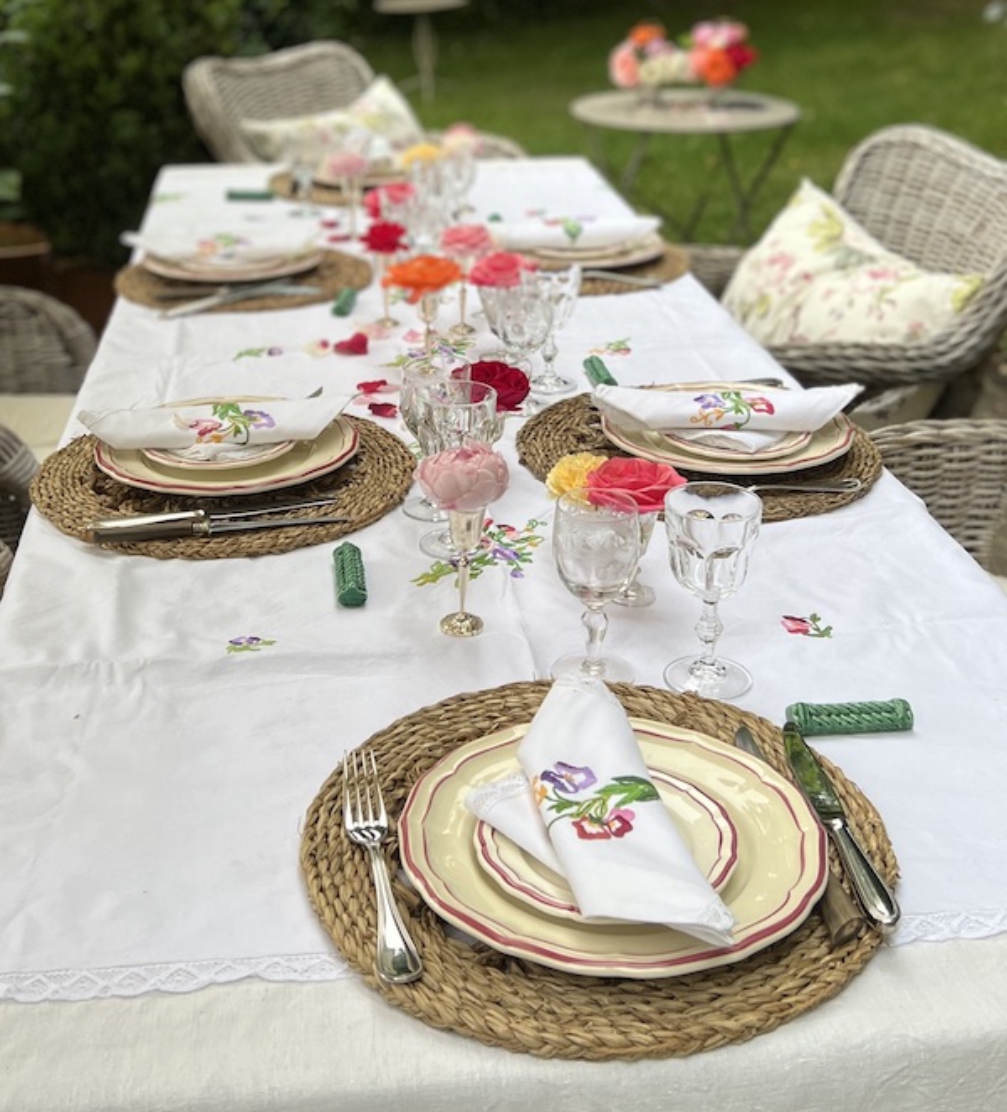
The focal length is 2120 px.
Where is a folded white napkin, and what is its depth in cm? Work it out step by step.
Location: (215, 425)
Endpoints: (91, 431), (343, 408)
Size in the image = sqrt((343 - 91)**2 + (431 - 408)**2) = 253 px
Actual size ~ 25.0 cm
Depth = focal length * actual size / size in the image = 2120 * 25.0 / 253 = 209.5 cm
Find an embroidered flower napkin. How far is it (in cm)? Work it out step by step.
Location: (725, 410)
Endpoints: (594, 403), (840, 410)
Size in the image = sqrt((840 - 594)**2 + (410 - 403)**2) = 246 px
Actual size ~ 24.7 cm
Depth = focal length * actual size / size in the image = 2120 * 24.7 / 246 = 212.9 cm
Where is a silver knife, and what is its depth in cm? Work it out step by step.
Location: (193, 524)
Endpoints: (86, 530), (344, 517)
Size in the image = sqrt((344 - 86)**2 + (530 - 517)**2) = 258 px
Actual size ~ 24.3 cm
Depth = focal length * actual size / size in the image = 2120 * 24.3 / 258 = 199.7 cm
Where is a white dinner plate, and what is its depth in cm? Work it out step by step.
Location: (628, 946)
Endpoints: (403, 856), (826, 862)
Size in the image = sqrt((826 - 403)**2 + (862 - 856)**2) = 423 px
Actual size ~ 30.6 cm
Depth = focal length * actual size / size in the image = 2120 * 30.6 / 423 = 153.4 cm
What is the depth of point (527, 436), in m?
2.22
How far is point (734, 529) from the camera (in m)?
1.77
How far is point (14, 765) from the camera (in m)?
1.68
